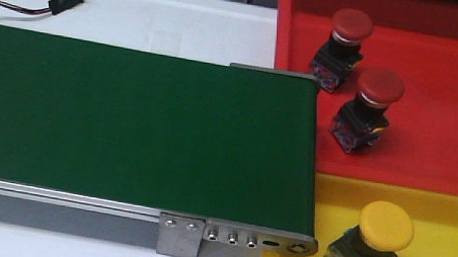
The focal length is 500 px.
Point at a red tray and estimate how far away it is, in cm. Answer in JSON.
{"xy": [440, 145], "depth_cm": 48.4}
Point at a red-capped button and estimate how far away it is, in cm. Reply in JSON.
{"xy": [352, 23], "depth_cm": 45.5}
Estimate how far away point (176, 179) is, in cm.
36.6
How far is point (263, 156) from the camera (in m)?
0.38
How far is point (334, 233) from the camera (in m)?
0.43
